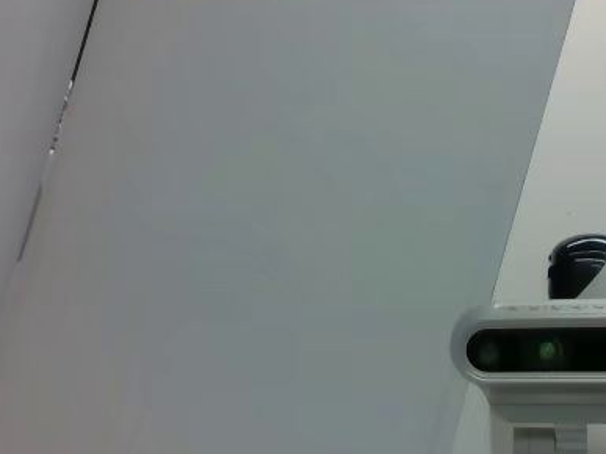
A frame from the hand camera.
the surface at (468, 133) camera range - 801 millimetres
which farther the surface at (550, 284) vs the surface at (392, 232) - the surface at (550, 284)
range to the surface at (71, 135) - 846 millimetres
depth at the surface at (544, 66) - 802 millimetres
distance camera to the surface at (230, 121) - 828 millimetres
measured distance the surface at (71, 135) to the surface at (230, 121) - 140 millimetres
depth to the surface at (390, 254) - 795 millimetres
